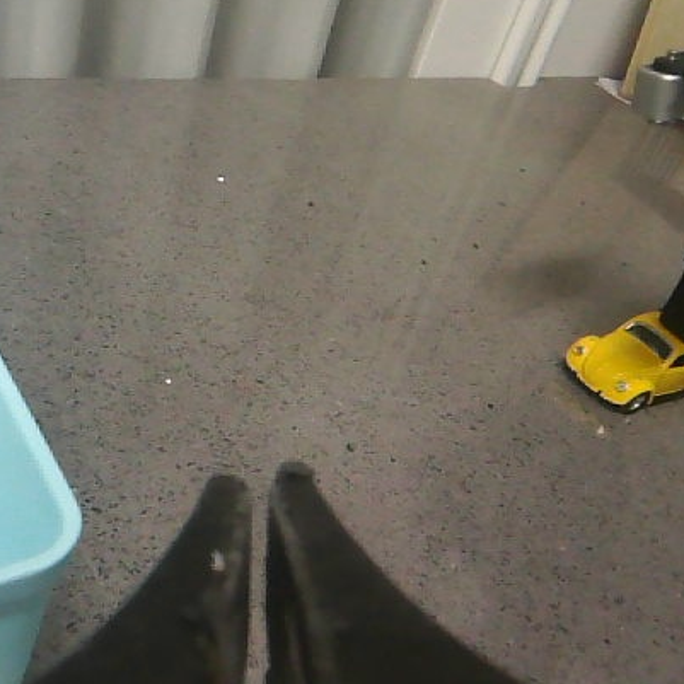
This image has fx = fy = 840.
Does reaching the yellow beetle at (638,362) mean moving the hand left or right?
right

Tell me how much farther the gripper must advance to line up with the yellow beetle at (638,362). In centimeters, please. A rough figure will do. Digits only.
32

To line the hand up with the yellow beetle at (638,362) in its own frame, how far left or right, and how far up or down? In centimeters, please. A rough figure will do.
21 right; 10 down

